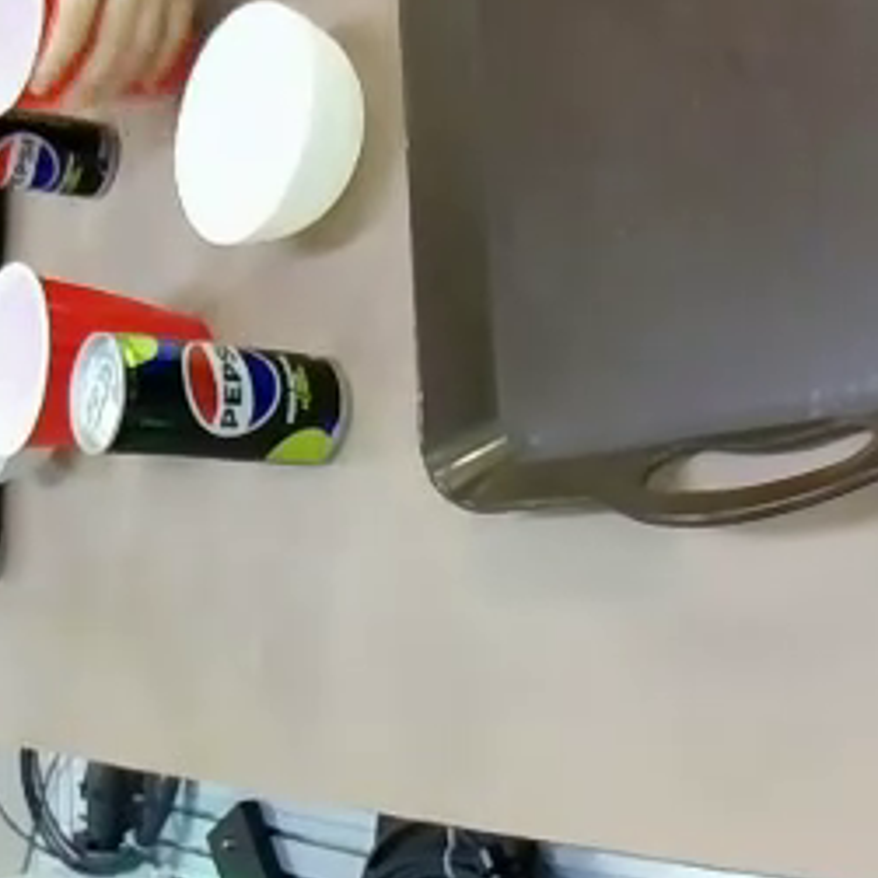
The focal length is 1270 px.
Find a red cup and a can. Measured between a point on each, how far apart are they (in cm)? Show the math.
Red cup: at (29, 327), depth ≈ 60.8 cm
Can: at (155, 397), depth ≈ 51.0 cm
Gap across the image ≈ 9.0 cm
Depth gap = 60.8 - 51.0 = 9.8 cm
Straight-line distance = sqrt(gap across the image^2 + depth gap^2) = sqrt(9.0^2 + 9.8^2) = 13.3 cm
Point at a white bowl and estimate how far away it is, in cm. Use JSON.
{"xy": [271, 103], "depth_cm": 52.9}
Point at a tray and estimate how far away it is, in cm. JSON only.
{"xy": [778, 173], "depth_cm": 37.2}
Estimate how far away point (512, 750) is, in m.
0.487
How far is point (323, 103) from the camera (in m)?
0.514
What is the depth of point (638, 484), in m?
0.410
